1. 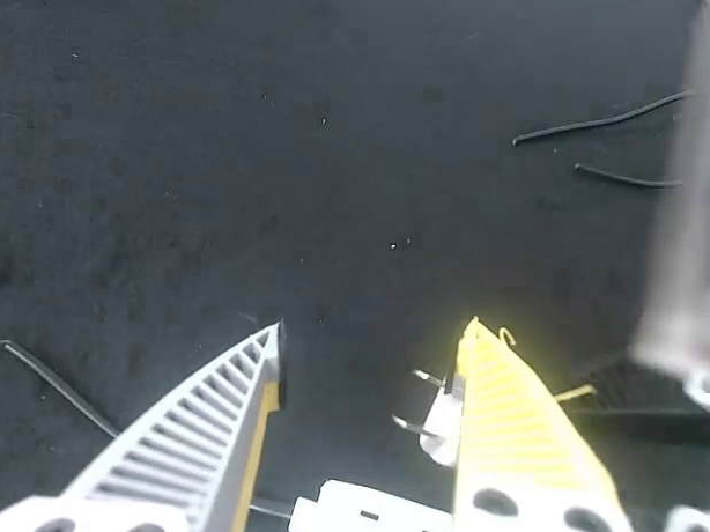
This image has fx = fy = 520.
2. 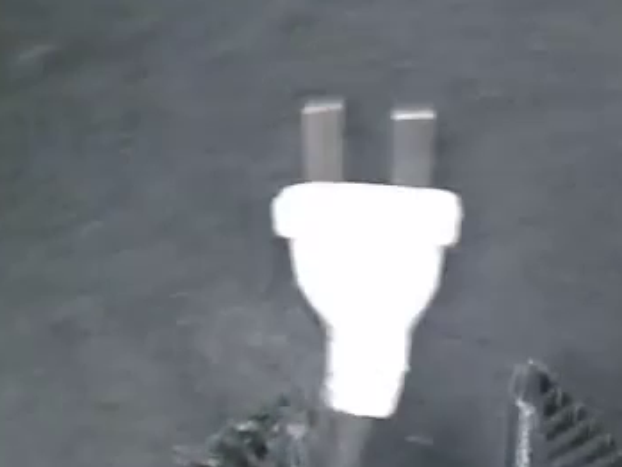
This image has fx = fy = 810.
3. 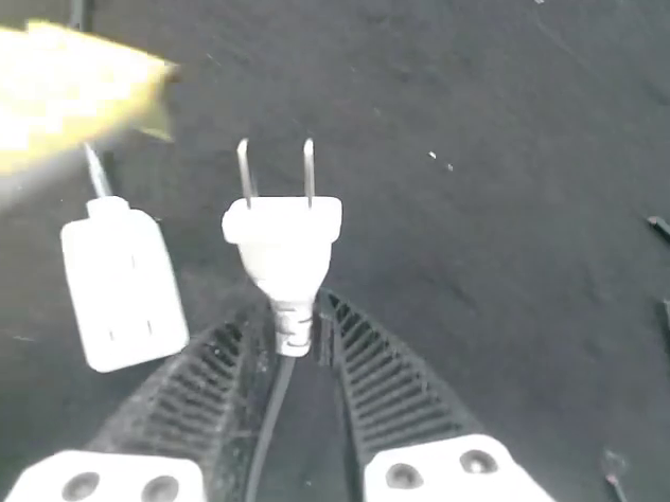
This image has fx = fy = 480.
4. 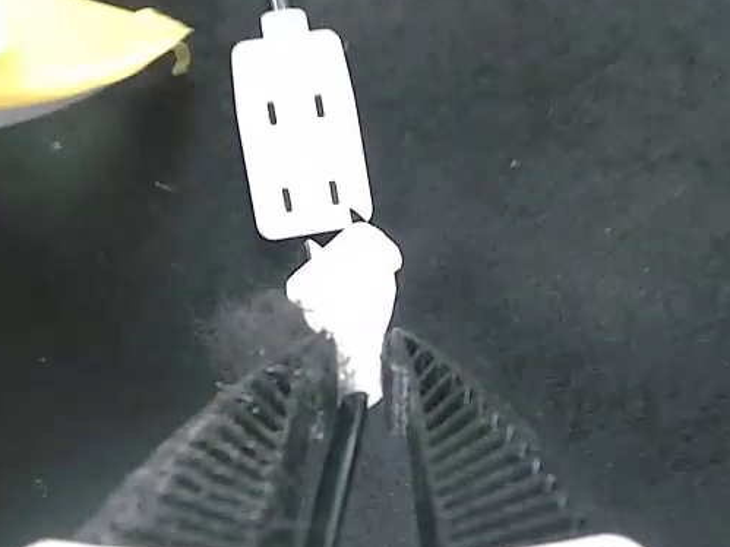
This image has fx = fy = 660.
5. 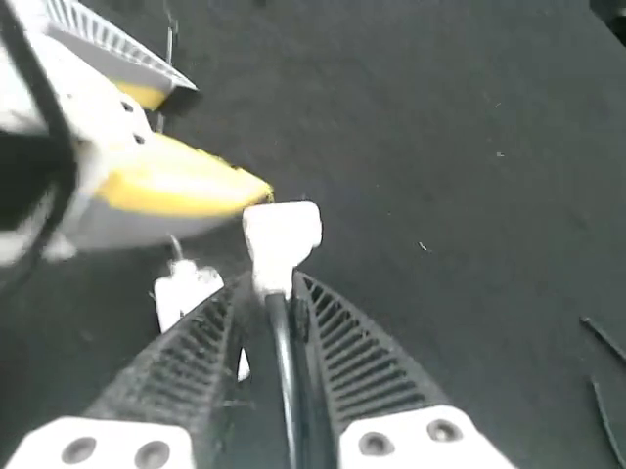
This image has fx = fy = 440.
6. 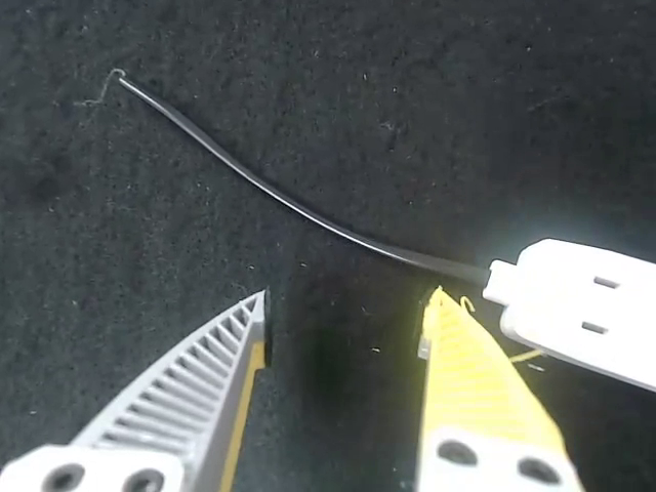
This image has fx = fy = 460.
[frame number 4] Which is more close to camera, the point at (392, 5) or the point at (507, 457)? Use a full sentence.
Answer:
When the point at (392, 5) and the point at (507, 457) are compared by distance to the camera, the closer is the point at (507, 457).
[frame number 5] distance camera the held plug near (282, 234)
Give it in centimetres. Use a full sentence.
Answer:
The estimated depth of the held plug near (282, 234) from the camera is 12.6 centimetres.
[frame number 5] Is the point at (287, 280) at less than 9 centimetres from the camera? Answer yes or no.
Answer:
no
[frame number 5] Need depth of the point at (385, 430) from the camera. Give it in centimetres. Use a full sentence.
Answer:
The z-distance from the camera to the point at (385, 430) is 7.5 centimetres.
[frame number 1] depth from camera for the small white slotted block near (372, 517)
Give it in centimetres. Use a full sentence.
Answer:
The camera is separated from the small white slotted block near (372, 517) by 17.8 centimetres.
